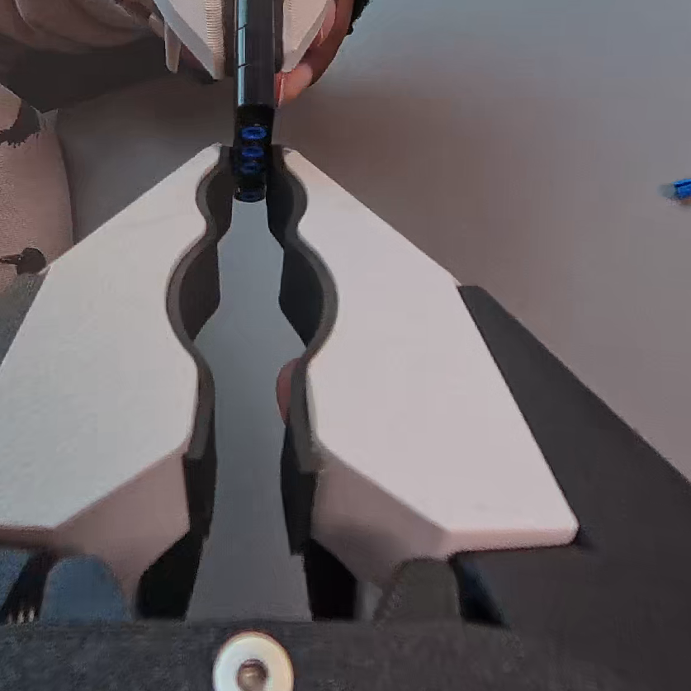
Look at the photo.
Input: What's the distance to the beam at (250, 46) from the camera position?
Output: 0.111 m
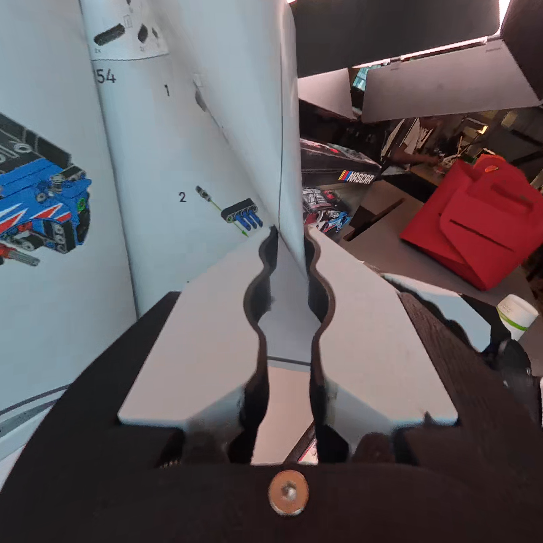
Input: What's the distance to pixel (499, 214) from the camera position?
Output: 0.860 m
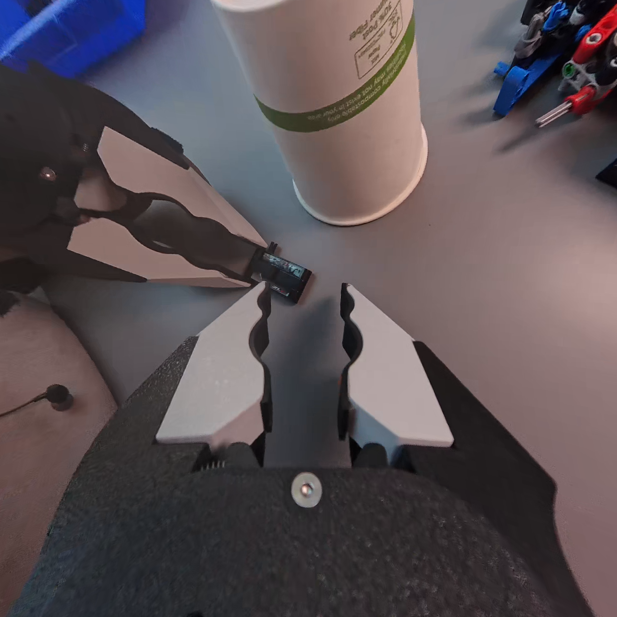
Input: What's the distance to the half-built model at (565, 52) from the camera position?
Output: 0.136 m
